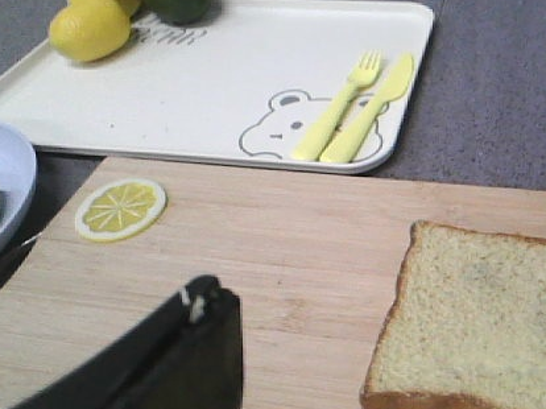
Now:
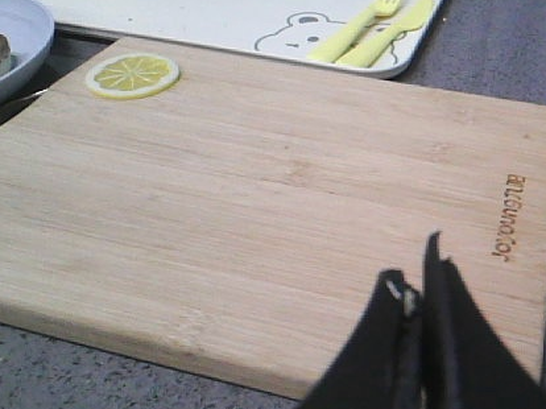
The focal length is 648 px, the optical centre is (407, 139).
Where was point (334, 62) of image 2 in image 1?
[319, 159]
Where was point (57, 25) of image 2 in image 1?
[39, 149]
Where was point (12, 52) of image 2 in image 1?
[0, 191]
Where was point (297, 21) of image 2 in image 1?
[279, 104]
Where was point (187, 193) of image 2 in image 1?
hidden
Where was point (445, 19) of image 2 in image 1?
[427, 78]
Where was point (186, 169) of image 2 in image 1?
hidden
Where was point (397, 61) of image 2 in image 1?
[382, 144]
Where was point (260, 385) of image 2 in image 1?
out of view
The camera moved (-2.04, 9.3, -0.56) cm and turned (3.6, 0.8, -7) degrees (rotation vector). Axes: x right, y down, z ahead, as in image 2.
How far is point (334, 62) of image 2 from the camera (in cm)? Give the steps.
Same point in image 1: (319, 159)
Lens distortion: small
Corrected for the turn = (319, 159) rotated by (-3.6, -0.8, 7) degrees = (305, 188)
Parallax in y = 188 - 62 = 126 px
Pixels from centre = 188 - 139 = 49 px
Depth = (focal length * move down - pixels from centre * move ahead) / parallax = (648 * 9.3 - 49 * (-0.56)) / 126 = (6026.4 - (-27.44)) / 126 = 6053.84 / 126 = 48.0 cm
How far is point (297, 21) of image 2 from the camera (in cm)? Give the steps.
Same point in image 1: (279, 104)
Lens distortion: small
Corrected for the turn = (279, 104) rotated by (-3.6, -0.8, 7) degrees = (273, 129)
Parallax in y = 129 - 21 = 108 px
Pixels from centre = 129 - 139 = -10 px
Depth = (focal length * move down - pixels from centre * move ahead) / parallax = (648 * 9.3 - (-10) * (-0.56)) / 108 = (6026.4 - 5.6) / 108 = 6020.8 / 108 = 55.7 cm
